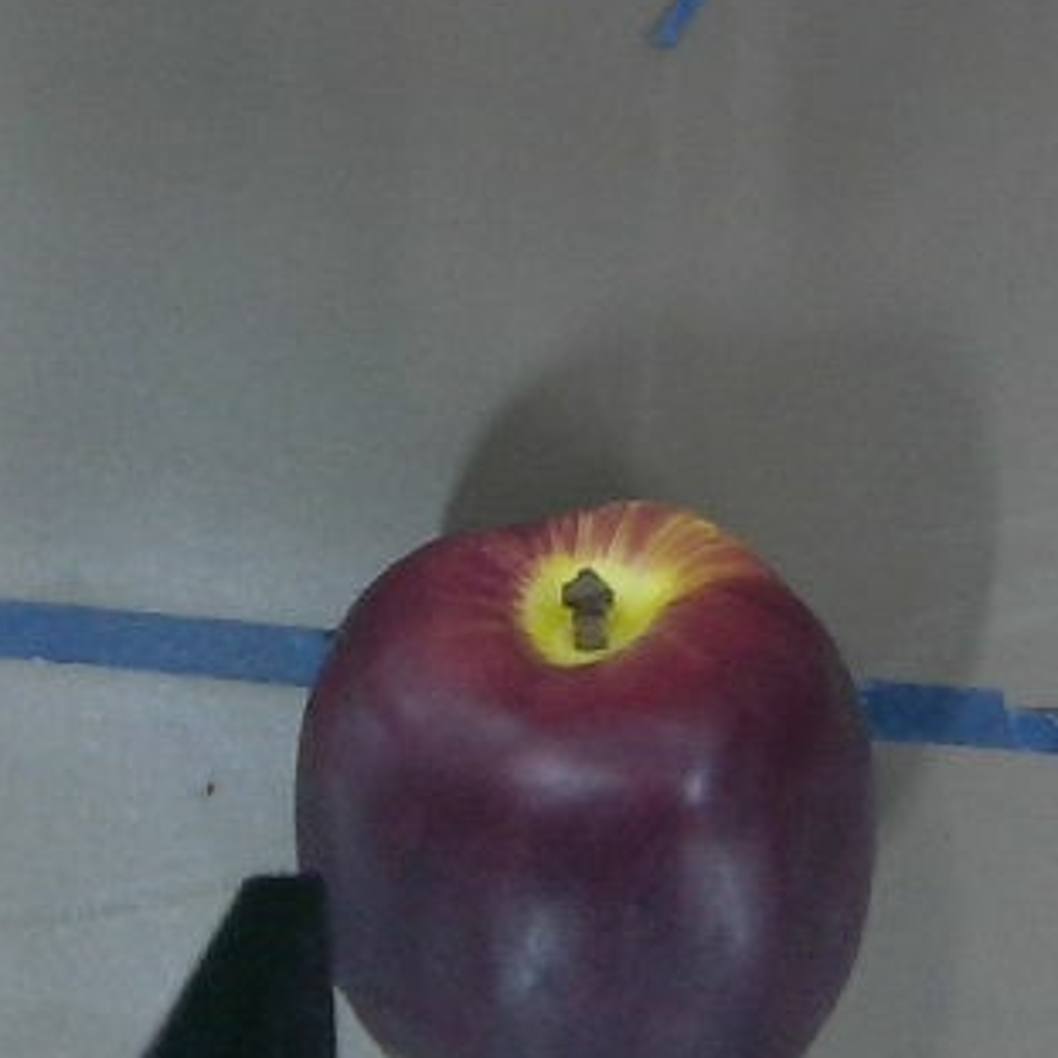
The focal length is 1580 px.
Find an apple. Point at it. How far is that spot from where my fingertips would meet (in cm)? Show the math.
Where the fingertips would meet: pixel (800, 903), depth: about 16.0 cm
Apple: pixel (590, 760), depth: about 18.3 cm
Forward = object depth - fingertip depth = 18.3 - 16.0 = 2.3 cm
Right of the fingertips: about -2.3 cm
Down from the fingertips: about -0.8 cm
Total distance = sqrt(forward^2 + right^2 + down^2) = sqrt(2.3^2 + (-2.3)^2 + (-0.8)^2) = 3.3 cm
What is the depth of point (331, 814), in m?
0.195
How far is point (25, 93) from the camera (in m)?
0.229
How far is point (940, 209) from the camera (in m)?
0.227
